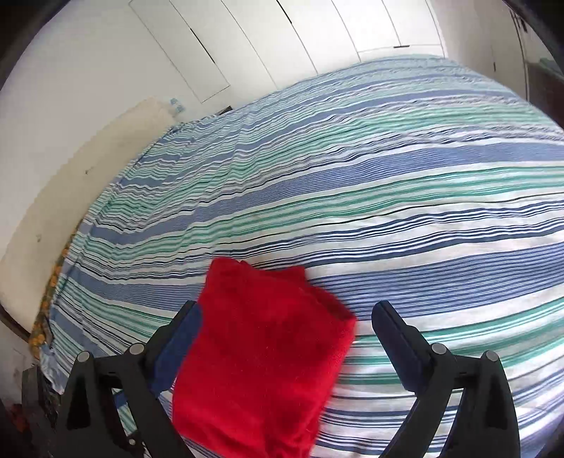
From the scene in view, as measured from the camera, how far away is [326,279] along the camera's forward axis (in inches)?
9.18

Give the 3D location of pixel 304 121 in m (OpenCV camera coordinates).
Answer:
(0.061, -0.343, 0.556)

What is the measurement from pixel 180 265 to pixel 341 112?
21.39 inches

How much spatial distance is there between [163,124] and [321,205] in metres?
1.449

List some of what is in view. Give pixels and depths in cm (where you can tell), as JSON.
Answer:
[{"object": "red cloth", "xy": [261, 356], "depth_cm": 19.6}, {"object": "cream headboard", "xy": [71, 176]}]

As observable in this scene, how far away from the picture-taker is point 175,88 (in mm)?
1493

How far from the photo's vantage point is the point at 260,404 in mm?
163

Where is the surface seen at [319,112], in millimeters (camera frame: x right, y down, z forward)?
(107, -379, 555)

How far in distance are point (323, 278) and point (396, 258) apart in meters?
0.083

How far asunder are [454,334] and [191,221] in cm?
51.6

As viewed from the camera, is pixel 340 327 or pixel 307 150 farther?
pixel 307 150

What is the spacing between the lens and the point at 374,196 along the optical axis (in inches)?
10.69

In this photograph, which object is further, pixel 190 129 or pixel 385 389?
pixel 190 129

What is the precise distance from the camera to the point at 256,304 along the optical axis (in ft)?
0.760

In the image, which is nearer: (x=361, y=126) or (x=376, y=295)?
(x=376, y=295)

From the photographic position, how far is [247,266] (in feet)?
0.932

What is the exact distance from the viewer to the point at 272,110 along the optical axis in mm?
793

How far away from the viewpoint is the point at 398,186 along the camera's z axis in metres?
0.261
